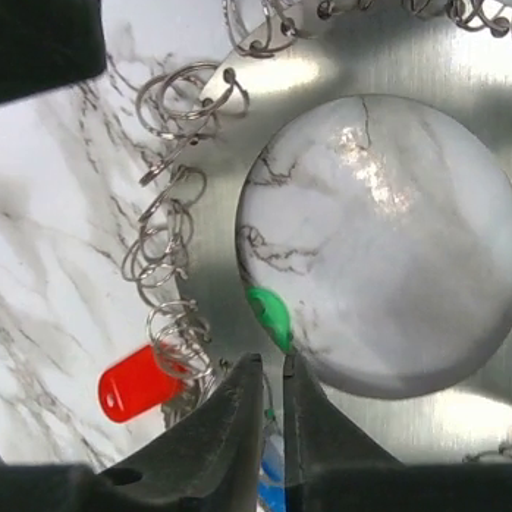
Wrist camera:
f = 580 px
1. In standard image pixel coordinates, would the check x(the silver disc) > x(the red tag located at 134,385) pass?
yes
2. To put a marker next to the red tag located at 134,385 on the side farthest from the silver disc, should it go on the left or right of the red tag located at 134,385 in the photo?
left
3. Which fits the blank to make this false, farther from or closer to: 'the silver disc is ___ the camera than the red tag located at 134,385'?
farther from
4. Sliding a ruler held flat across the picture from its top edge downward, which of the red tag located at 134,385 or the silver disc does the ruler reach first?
the silver disc
